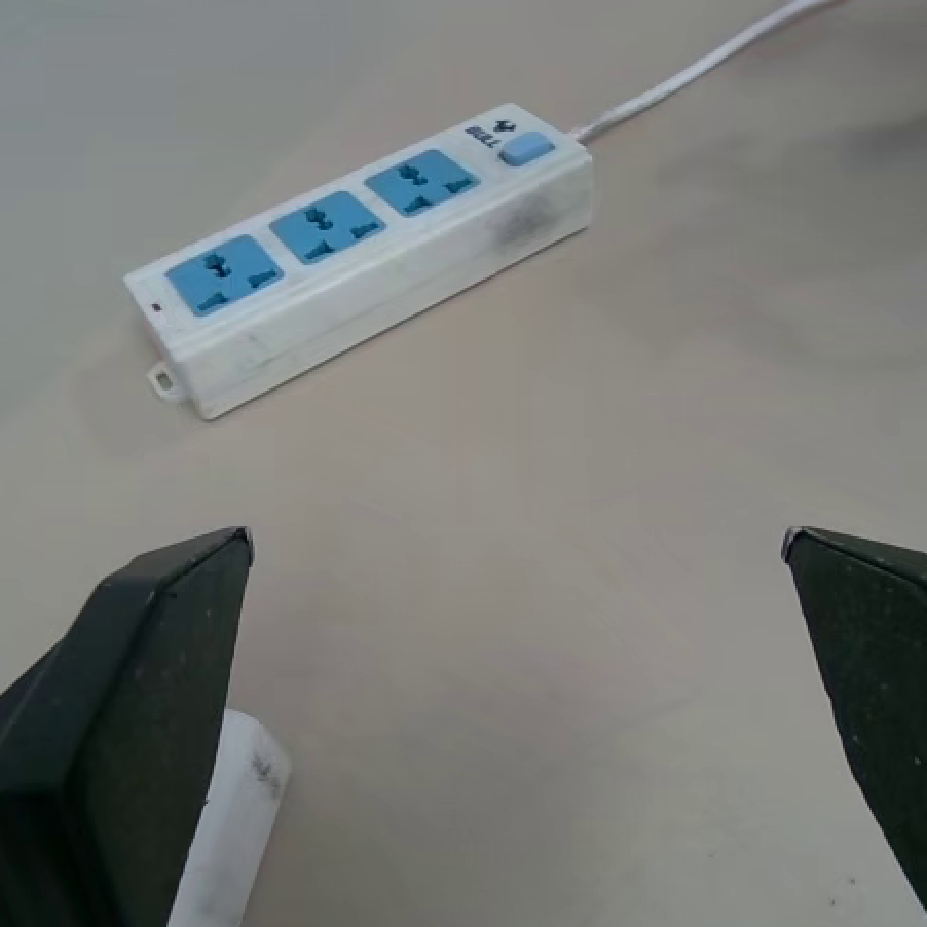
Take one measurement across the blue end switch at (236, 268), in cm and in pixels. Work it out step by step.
True size ≈ 3.2 cm
Opposite edges: (181, 295), (268, 253)
Size in the image = √((268 - 181)² + (295 - 253)²) = 97 px
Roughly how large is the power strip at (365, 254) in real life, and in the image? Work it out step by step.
True size ≈ 16.4 cm
Opposite edges: (159, 351), (587, 150)
Size in the image = √((587 - 159)² + (351 - 150)²) = 473 px
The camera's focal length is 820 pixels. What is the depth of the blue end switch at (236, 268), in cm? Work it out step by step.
Distance = focal length × true size / size in the image = 820 × 3.2 / 97 = 27.1 cm
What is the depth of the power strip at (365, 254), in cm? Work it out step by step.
Distance = focal length × true size / size in the image = 820 × 16.4 / 473 = 28.4 cm
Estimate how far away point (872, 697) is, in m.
0.084
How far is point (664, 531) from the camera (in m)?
0.219
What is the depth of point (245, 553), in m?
0.102
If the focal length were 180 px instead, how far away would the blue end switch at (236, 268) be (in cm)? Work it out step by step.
Distance = focal length × true size / size in the image = 180 × 3.2 / 97 = 5.9 cm
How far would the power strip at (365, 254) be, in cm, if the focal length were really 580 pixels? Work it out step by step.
Distance = focal length × true size / size in the image = 580 × 16.4 / 473 = 20.1 cm
